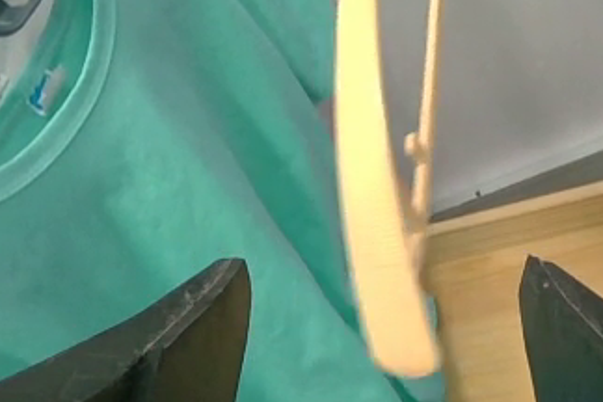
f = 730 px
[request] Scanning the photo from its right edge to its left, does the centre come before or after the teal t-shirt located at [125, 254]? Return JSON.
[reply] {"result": "before"}
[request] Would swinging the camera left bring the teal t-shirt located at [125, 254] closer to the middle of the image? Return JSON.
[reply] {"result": "yes"}
